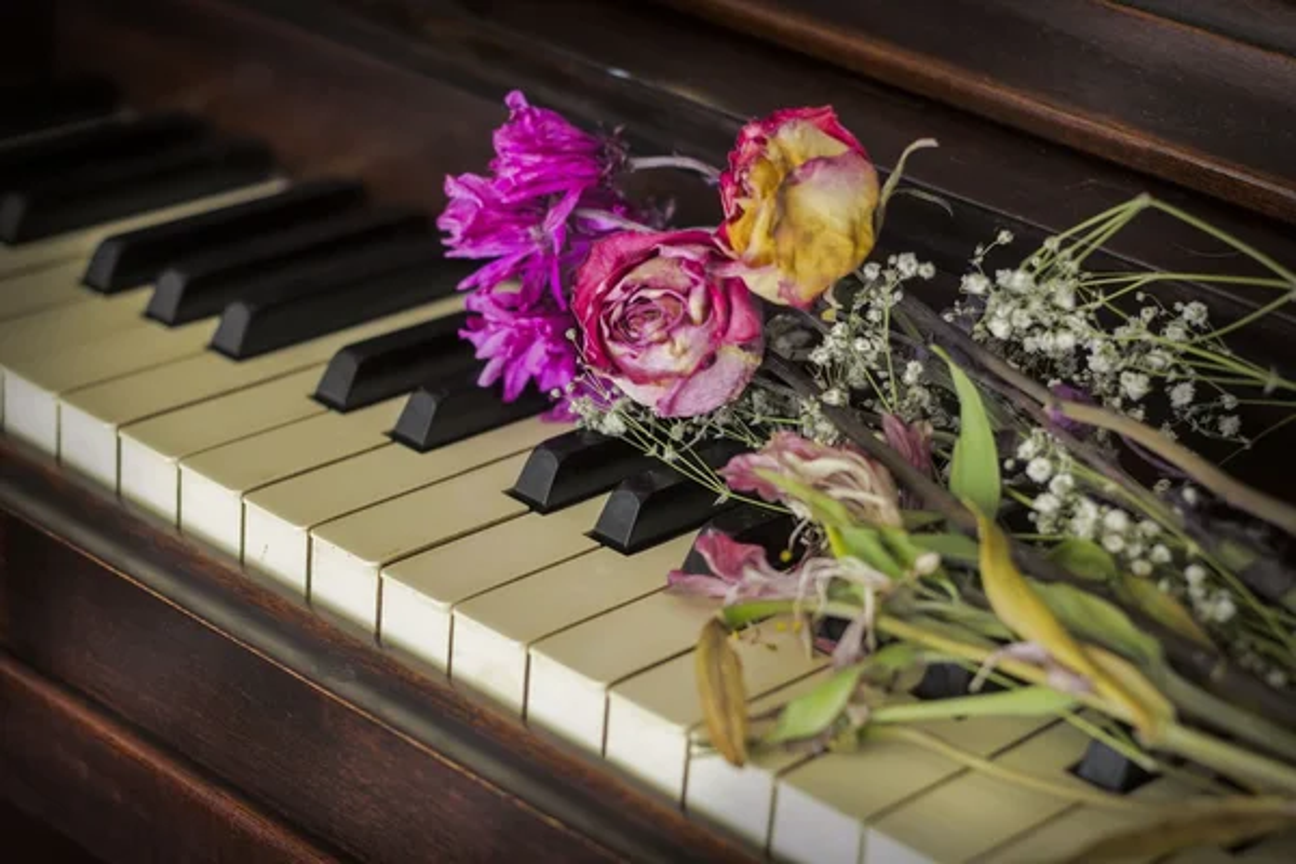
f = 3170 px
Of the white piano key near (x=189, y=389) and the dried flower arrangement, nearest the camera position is the dried flower arrangement.
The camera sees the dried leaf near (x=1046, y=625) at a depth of 76 cm.
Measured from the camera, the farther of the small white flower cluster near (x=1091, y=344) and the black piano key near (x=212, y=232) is the black piano key.
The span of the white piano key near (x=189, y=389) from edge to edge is 3 cm.
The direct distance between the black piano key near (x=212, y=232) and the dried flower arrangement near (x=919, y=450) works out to 33 cm.
